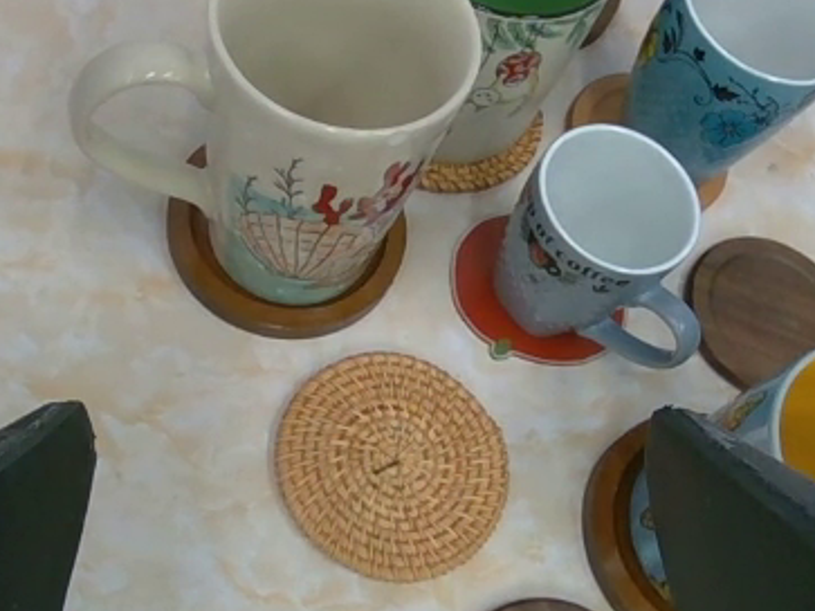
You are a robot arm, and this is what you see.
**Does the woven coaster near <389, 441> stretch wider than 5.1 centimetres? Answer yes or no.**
yes

